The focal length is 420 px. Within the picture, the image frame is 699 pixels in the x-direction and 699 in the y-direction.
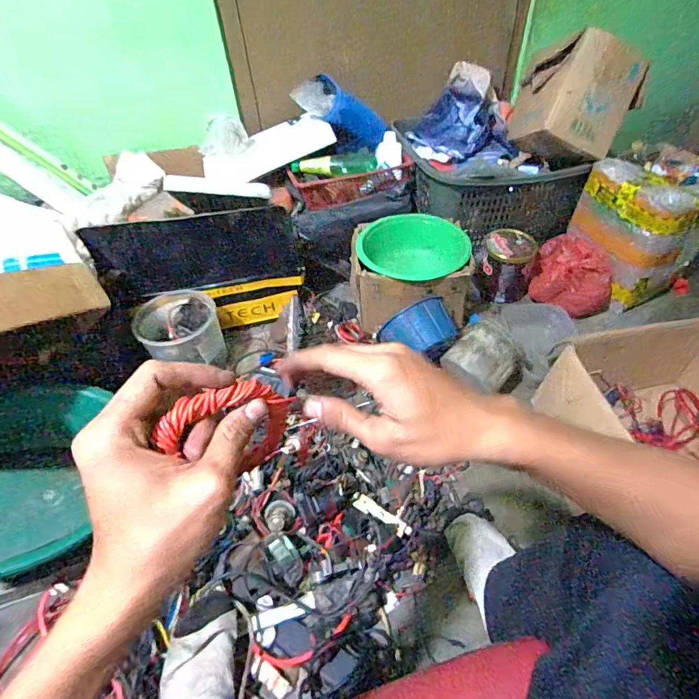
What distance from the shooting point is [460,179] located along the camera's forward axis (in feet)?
3.339

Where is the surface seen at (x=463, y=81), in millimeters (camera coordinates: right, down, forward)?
(338, -795, 1174)

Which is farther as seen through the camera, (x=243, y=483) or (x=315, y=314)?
(x=315, y=314)

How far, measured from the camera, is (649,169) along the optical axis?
1010mm

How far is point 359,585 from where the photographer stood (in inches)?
27.57

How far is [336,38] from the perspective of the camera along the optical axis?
111.3 centimetres

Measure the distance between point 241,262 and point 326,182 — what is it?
0.307 metres

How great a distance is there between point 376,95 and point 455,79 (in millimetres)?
240

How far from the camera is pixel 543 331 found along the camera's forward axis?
1035mm

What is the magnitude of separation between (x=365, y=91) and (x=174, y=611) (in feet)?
4.264

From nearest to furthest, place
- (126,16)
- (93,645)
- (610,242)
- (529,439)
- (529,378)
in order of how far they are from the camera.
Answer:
(93,645)
(529,439)
(529,378)
(610,242)
(126,16)

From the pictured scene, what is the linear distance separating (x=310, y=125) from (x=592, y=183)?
2.496ft

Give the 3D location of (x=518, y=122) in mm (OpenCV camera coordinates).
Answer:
(494, -667, 1152)

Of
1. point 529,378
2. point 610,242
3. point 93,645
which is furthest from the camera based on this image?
point 610,242

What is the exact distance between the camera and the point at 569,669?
1.266 ft

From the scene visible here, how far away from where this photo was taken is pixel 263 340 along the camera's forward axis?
1.127 metres

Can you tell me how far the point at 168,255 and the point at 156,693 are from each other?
0.792 m

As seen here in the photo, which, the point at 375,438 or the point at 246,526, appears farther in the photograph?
the point at 246,526

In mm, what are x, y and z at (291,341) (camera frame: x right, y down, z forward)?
(-137, -22, 1062)

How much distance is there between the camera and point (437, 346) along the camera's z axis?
90.9 centimetres

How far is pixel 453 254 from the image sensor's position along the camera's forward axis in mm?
1064

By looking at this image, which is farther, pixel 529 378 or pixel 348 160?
pixel 348 160

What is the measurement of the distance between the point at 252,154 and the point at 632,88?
0.988 m
